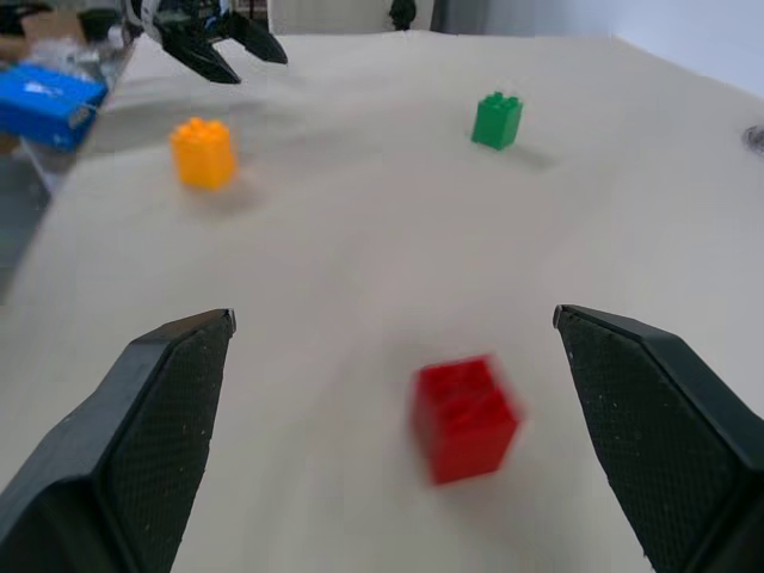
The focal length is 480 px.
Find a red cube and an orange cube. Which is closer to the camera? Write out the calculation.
Red cube: at (466, 420), depth: about 16.5 cm
Orange cube: at (203, 149), depth: about 32.2 cm
Depths: 16.5 < 32.2
Closer to the camera: red cube
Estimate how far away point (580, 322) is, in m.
0.092
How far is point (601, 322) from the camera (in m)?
0.086
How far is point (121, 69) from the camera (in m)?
0.552
